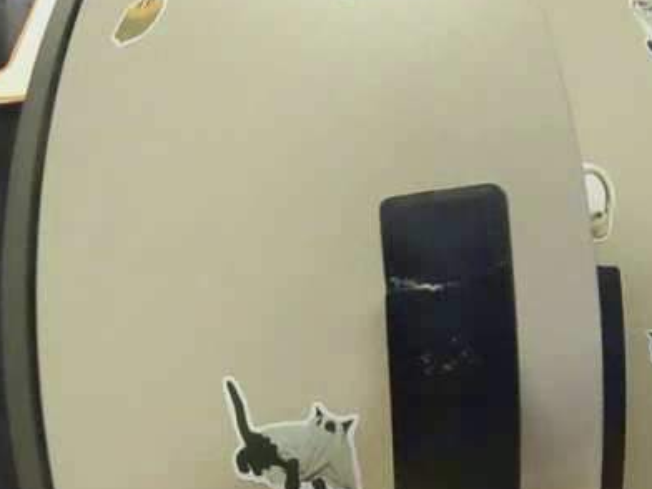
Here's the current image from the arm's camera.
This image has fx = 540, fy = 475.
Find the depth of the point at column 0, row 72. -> ~60.3 cm
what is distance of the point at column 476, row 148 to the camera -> ~14.2 cm
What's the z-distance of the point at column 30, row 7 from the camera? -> ~63.8 cm
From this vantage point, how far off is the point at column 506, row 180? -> ~13.6 cm
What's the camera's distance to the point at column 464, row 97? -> ~14.7 cm
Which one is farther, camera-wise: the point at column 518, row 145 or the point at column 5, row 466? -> the point at column 5, row 466
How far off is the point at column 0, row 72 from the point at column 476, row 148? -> ~71.8 cm
